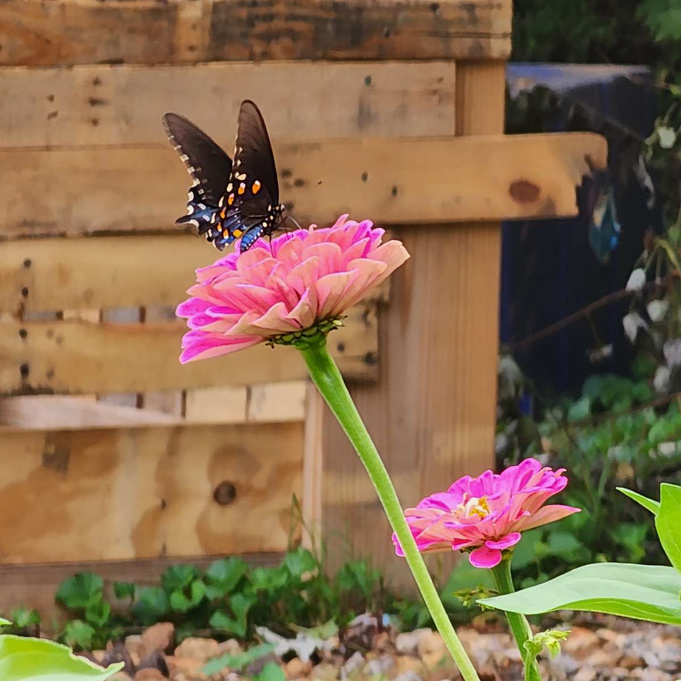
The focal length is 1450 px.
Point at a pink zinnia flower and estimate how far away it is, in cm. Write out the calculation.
Location: (285, 286)
Edge pixels: (183, 337), (399, 242)
Apparent size = sqrt((399 - 183)^2 + (337 - 242)^2) = 236 px
Physical size ≈ 9.0 cm
Depth = focal length * physical size / apparent size = 1450 * 9.0 / 236 = 55.3 cm
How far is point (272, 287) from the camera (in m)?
0.549
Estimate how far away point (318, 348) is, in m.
0.558
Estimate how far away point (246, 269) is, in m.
0.550
